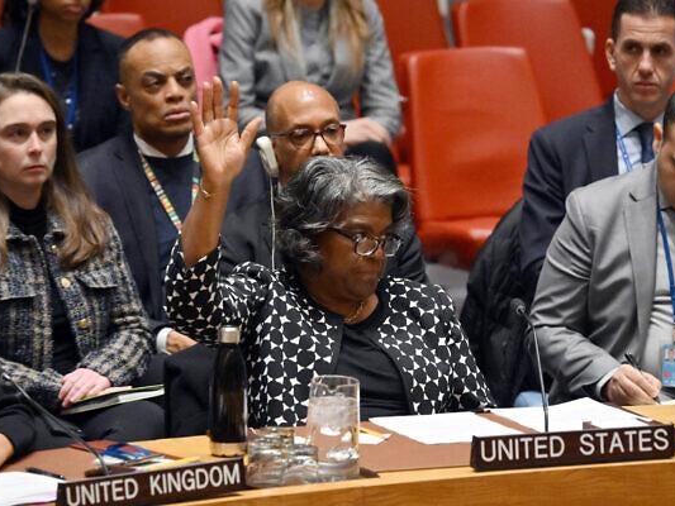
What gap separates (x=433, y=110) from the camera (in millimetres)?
9741

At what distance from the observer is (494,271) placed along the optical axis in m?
7.83

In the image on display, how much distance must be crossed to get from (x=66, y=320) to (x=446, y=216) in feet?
10.4

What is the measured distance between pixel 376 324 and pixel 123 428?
2.79ft

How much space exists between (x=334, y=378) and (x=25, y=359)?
2.06 m

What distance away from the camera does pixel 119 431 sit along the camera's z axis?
21.1 feet

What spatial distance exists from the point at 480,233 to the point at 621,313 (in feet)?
8.57

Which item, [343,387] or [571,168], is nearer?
[343,387]

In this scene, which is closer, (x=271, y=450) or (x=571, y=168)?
(x=271, y=450)

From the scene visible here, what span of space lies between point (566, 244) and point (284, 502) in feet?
8.65

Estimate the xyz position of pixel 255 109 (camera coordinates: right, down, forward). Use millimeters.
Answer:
(-250, -437, 9181)

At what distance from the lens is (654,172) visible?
6.86 meters

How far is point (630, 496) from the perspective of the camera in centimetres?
475

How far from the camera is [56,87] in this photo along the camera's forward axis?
29.0 ft

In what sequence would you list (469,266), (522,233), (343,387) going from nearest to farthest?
(343,387)
(522,233)
(469,266)

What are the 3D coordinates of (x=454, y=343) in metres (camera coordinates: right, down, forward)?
(0.23, 0.18, 5.94)

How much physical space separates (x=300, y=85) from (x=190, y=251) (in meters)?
2.39

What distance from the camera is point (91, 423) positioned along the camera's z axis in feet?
21.6

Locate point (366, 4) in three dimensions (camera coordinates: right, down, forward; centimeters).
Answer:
(9, -80, 969)

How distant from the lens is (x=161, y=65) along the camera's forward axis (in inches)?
326

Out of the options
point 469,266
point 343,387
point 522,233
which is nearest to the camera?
point 343,387

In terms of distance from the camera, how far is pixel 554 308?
22.6 feet

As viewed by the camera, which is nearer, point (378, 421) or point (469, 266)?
point (378, 421)
